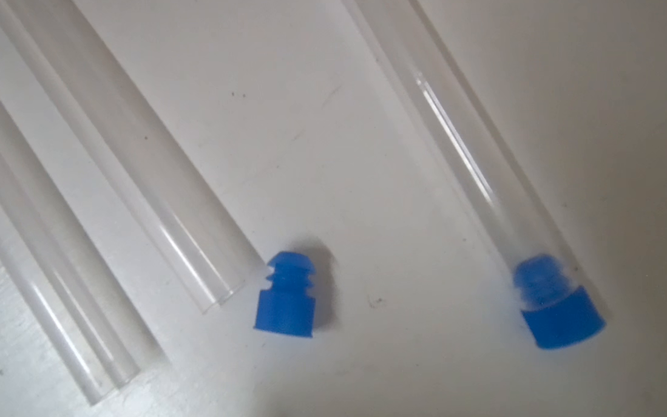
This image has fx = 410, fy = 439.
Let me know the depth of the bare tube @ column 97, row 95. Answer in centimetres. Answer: 12.0 centimetres
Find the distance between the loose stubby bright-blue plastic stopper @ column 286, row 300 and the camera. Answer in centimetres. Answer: 10.6 centimetres
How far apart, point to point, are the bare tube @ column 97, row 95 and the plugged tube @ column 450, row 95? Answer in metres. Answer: 0.105 metres
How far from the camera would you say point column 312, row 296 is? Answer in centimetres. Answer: 11.7 centimetres
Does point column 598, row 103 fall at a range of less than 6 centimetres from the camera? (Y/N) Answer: N
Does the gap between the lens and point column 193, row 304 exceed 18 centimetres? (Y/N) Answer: N
